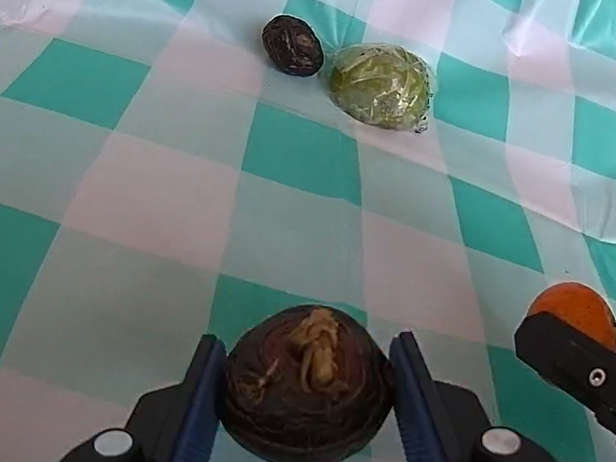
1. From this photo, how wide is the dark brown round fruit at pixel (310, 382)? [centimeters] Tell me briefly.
My estimate is 3.8cm.
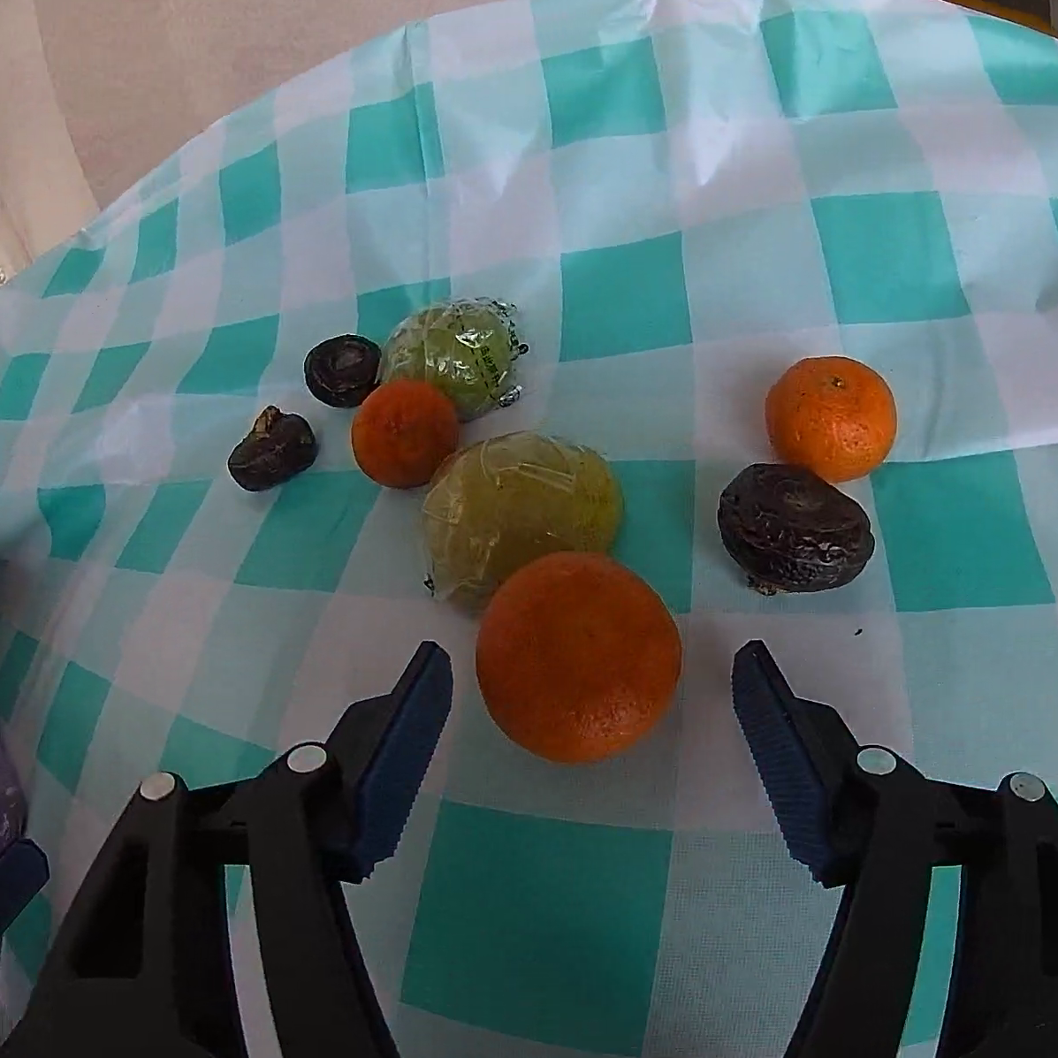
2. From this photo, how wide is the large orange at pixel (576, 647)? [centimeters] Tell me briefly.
My estimate is 4.2cm.
